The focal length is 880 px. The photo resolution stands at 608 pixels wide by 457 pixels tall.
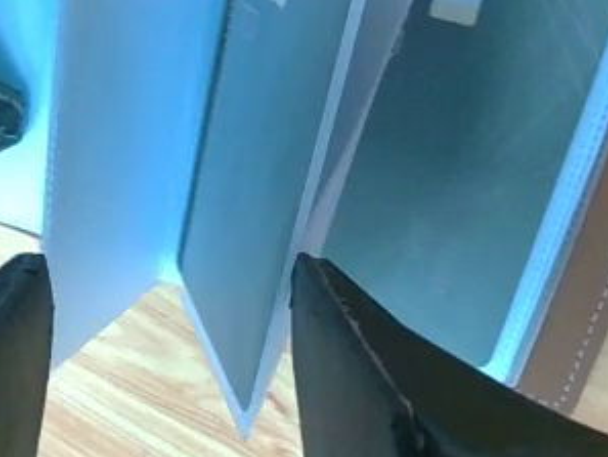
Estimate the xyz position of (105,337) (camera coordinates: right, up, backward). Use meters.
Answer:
(-0.053, -0.029, -0.229)

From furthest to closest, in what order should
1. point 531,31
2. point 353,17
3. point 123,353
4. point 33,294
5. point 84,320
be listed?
point 123,353
point 84,320
point 531,31
point 353,17
point 33,294

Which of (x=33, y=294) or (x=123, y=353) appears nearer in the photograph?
(x=33, y=294)

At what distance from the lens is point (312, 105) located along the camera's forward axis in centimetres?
15.6

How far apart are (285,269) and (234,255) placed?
0.02 metres

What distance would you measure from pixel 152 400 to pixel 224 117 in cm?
8.9

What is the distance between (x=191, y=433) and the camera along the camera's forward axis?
235 mm

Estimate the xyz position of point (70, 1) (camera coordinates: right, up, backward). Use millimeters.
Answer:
(-42, 41, -151)

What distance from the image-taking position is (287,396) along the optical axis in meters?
0.22

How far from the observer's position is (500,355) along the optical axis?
0.20 m

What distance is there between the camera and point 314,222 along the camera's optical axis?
17.1cm

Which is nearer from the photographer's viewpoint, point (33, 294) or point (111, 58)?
point (33, 294)

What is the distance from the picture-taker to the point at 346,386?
98 millimetres

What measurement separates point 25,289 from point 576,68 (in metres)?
0.11

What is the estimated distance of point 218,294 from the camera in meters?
0.19

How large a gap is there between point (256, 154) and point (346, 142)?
2.0 cm

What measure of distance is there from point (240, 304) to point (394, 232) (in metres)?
0.04

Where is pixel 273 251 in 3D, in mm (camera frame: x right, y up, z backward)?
(-7, -4, -171)

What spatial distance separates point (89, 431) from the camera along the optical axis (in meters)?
0.24

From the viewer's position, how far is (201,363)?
22.5 centimetres

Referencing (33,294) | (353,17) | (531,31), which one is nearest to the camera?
(33,294)

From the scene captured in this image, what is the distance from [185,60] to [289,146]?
3.4cm
